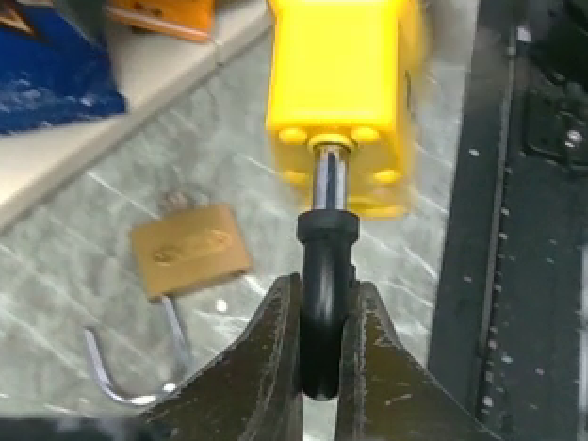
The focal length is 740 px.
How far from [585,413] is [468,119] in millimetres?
237

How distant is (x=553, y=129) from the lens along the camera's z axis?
0.554 meters

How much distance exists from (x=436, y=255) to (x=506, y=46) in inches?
8.58

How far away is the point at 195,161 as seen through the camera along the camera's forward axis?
20.59 inches

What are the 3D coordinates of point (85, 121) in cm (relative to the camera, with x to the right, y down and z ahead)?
(-13.5, -6.5, 49.7)

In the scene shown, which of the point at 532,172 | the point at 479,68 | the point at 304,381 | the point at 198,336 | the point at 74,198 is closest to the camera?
the point at 304,381

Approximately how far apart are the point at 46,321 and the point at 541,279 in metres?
0.321

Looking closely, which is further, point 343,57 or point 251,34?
point 251,34

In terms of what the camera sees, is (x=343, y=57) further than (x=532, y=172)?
No

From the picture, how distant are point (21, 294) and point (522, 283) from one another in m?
0.323

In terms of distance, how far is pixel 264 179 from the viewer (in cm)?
52.0

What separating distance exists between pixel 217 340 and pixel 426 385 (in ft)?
1.238

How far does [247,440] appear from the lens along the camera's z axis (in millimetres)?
74

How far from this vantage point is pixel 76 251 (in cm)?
48.2

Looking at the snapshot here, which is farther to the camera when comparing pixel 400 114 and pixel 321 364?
pixel 400 114

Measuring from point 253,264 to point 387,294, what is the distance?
0.090 m

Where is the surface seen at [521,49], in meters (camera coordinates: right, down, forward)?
(0.191, -0.143, 0.603)

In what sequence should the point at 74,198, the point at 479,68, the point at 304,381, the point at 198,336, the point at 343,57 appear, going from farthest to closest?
1. the point at 479,68
2. the point at 74,198
3. the point at 198,336
4. the point at 343,57
5. the point at 304,381

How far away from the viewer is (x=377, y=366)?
0.098 metres

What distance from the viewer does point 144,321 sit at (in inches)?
18.23

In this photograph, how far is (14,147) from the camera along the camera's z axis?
0.483 meters

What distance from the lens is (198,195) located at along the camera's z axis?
1.670 feet

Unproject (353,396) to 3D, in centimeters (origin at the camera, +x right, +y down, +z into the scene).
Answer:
(0.7, 2.1, 8.9)
